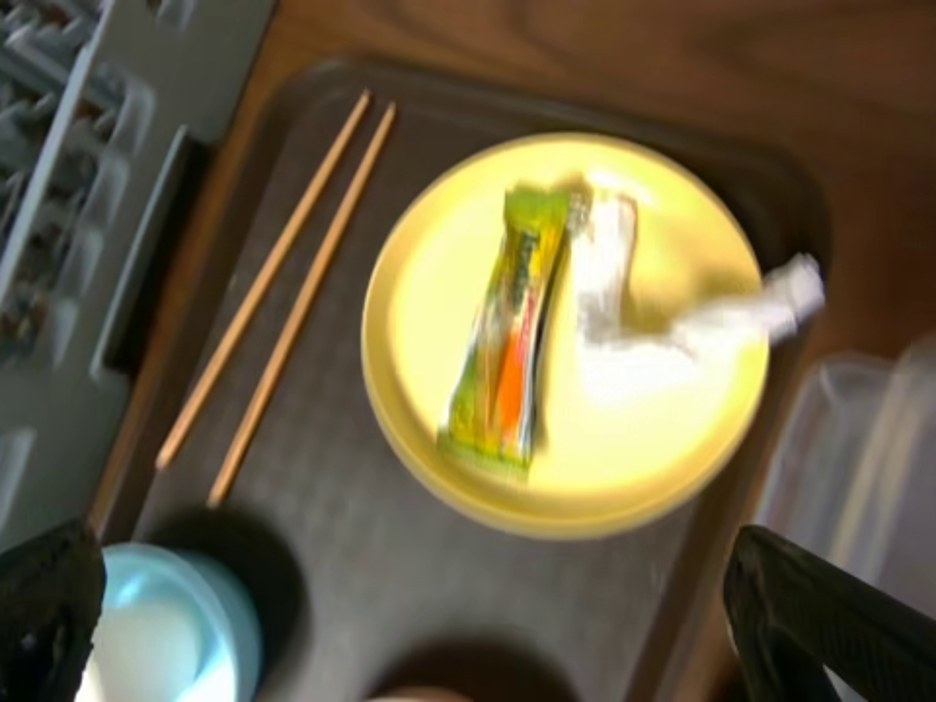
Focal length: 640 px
Gripper pointing at the chopstick at (309, 289) with under 0.05 m of offset from its axis? Answer: No
How far is the blue bowl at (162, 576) from my fingertips? Answer: 0.260 m
how far from the brown tray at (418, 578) are the gripper tips right now Answer: 0.239 m
How far forward along the gripper's axis does the chopstick at (309, 289) sit relative to the gripper's fingertips? Answer: 0.259 m
